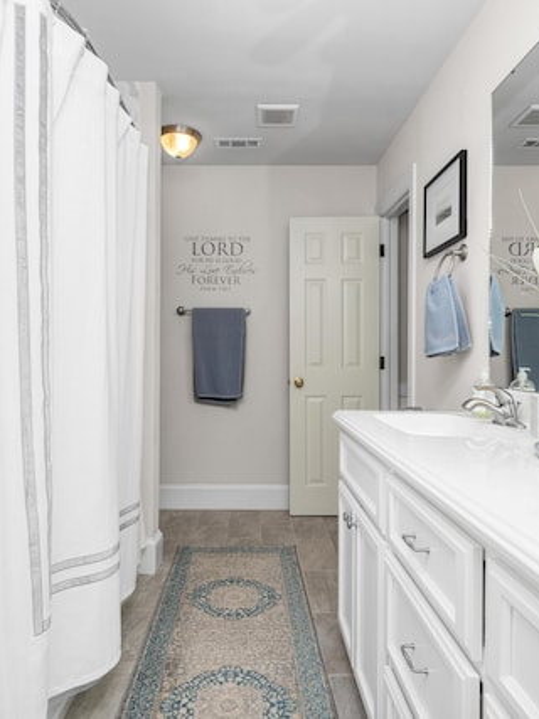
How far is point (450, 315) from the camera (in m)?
1.971
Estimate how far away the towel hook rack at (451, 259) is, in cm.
201.0
